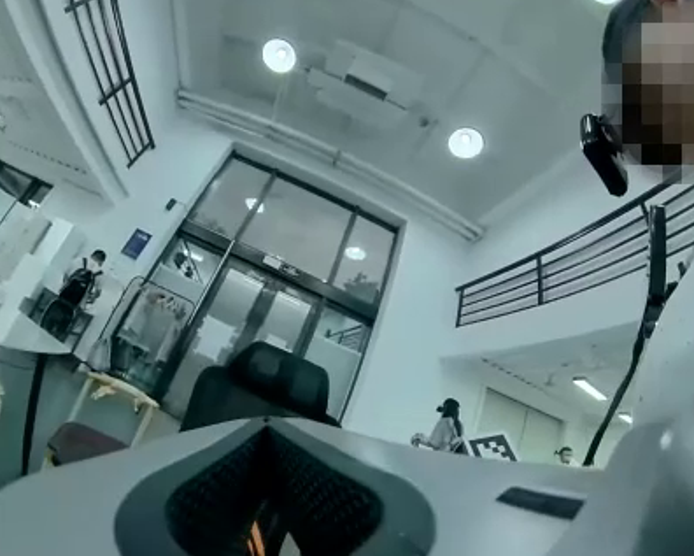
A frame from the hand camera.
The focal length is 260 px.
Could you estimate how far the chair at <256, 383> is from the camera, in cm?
The camera is 81 centimetres from the chair at <256, 383>.
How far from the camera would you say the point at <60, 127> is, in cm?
Maybe 159 centimetres.
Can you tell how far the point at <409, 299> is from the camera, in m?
I'd estimate 4.50 metres.
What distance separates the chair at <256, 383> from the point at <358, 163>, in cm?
Best guess: 426 centimetres.
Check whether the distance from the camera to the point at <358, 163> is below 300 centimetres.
no
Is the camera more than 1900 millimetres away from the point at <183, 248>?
yes
